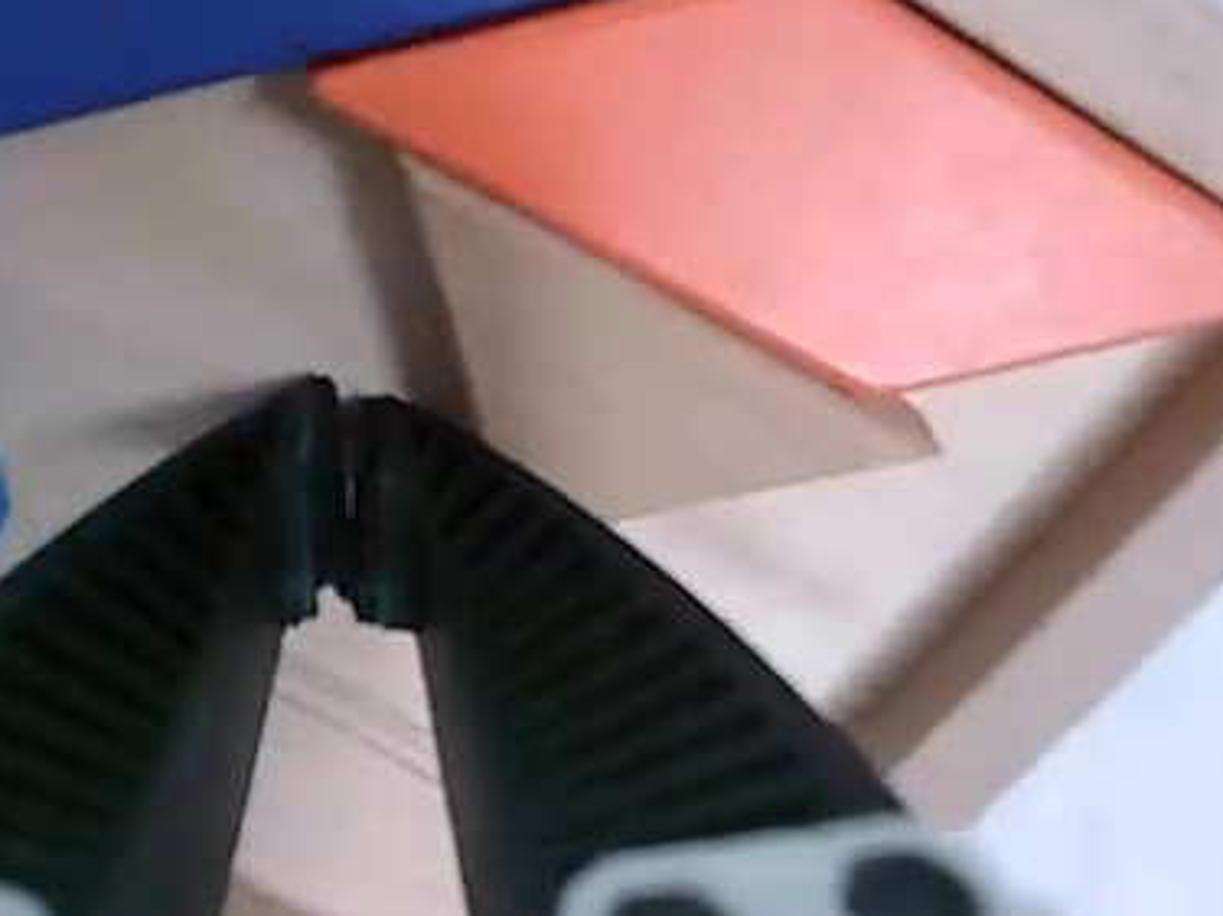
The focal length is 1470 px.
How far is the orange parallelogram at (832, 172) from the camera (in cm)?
11.0
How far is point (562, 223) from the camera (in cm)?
10.9
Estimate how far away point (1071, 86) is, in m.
0.104
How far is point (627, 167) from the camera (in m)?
0.108
